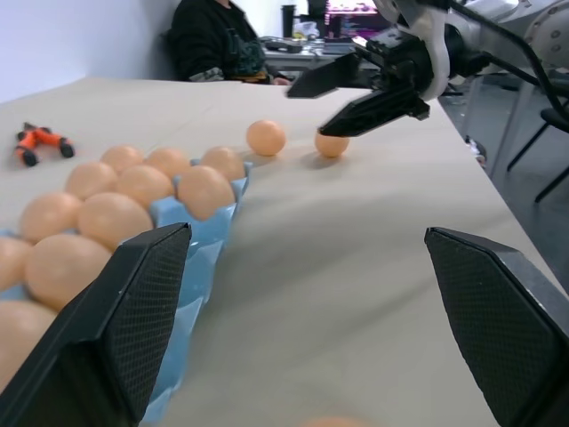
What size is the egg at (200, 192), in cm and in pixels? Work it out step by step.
Real size ≈ 3.6 cm
Opposite edges: (184, 204), (224, 177)
Apparent size = √((224 − 184)² + (204 − 177)²) = 48 px
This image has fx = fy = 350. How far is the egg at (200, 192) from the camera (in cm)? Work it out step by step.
Depth = focal length × real size ÷ apparent size = 350 × 3.6 ÷ 48 = 26.2 cm
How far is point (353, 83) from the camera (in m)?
0.335
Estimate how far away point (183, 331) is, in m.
0.168
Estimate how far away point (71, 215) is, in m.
0.214
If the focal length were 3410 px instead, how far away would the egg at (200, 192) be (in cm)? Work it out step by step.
Depth = focal length × real size ÷ apparent size = 3410 × 3.6 ÷ 48 = 255.8 cm
